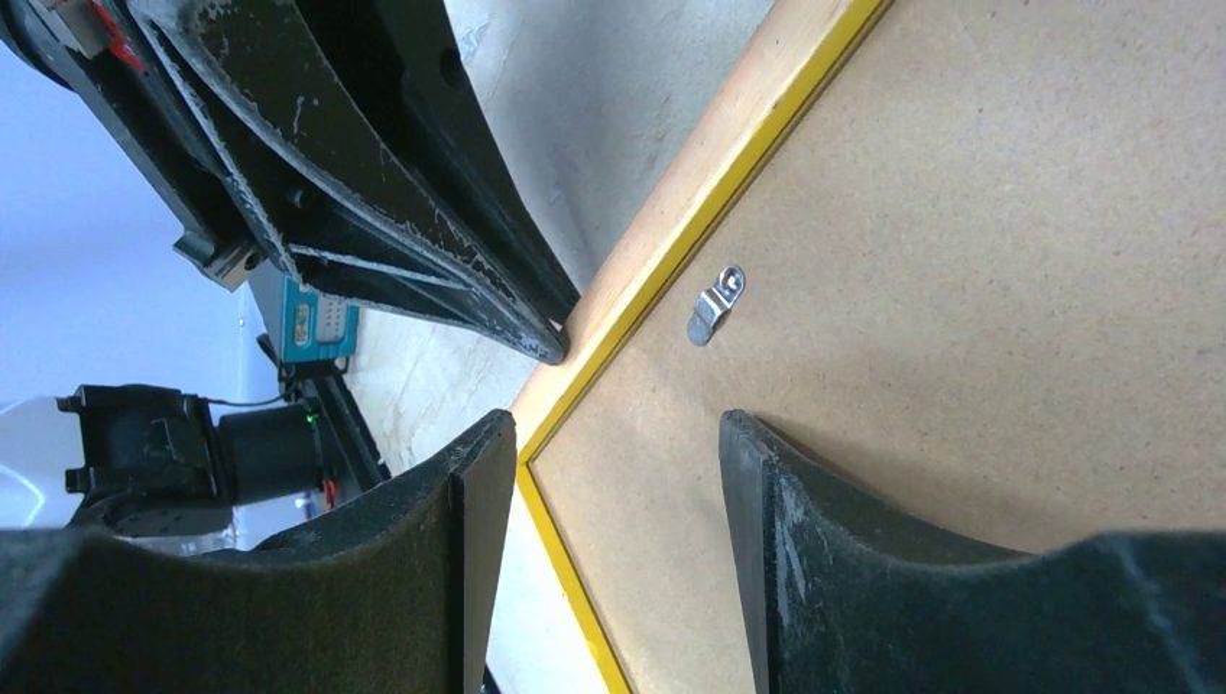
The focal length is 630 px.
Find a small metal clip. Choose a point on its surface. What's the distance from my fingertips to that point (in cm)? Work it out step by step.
Where the fingertips would meet: pixel (617, 421), depth ≈ 15.0 cm
Small metal clip: pixel (717, 297), depth ≈ 15.5 cm
Forward = object depth − fingertip depth = 15.5 − 15.0 = 0.5 cm
Right of the fingertips ≈ 2.5 cm
Down from the fingertips ≈ -3.0 cm
Straight-line distance = √(forward² + right² + down²) = √(0.5² + 2.5² + (-3.0)²) = 3.9 cm
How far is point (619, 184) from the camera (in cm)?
19.1
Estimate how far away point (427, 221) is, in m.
0.148
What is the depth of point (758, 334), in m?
0.148
